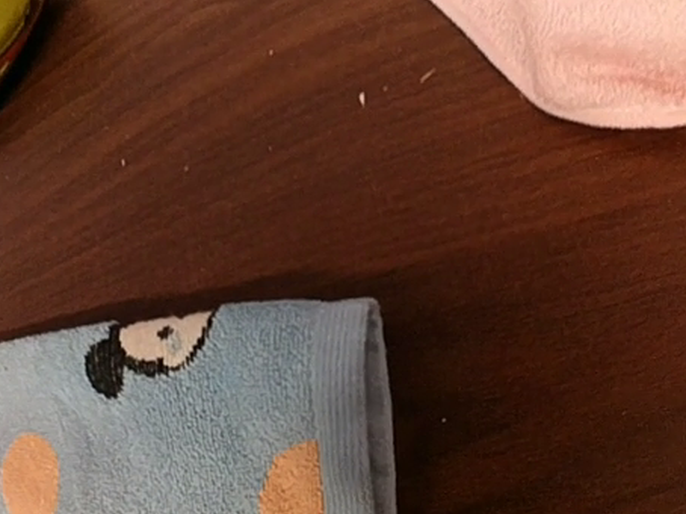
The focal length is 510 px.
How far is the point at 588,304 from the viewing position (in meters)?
0.126

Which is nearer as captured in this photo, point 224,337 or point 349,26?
point 224,337

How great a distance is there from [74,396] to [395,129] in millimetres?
147

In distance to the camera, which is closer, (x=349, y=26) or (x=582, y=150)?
(x=582, y=150)

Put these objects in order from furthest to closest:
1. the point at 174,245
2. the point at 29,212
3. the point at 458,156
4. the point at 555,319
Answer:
the point at 29,212
the point at 174,245
the point at 458,156
the point at 555,319

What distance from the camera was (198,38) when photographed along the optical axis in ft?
0.692

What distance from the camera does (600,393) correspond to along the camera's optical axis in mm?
118

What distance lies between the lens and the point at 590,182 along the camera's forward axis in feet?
0.442

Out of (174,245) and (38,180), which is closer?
(174,245)

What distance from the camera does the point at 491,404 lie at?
127 millimetres

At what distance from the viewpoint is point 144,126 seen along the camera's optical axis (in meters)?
0.205

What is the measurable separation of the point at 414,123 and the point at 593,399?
0.099 metres

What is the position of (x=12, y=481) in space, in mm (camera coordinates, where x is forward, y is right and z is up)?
(171, -141, -93)

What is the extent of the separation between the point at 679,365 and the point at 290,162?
135 mm

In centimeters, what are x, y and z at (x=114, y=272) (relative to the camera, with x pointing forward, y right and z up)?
(18.7, -8.9, -0.5)

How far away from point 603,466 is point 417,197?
0.093m

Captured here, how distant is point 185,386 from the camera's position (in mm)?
143

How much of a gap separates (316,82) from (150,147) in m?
0.075

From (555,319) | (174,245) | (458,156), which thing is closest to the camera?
(555,319)

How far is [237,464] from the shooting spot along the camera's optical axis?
0.444 feet

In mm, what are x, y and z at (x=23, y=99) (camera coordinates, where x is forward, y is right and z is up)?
(259, -193, 98)

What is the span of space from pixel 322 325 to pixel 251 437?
0.038 meters

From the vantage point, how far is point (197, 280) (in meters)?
0.172
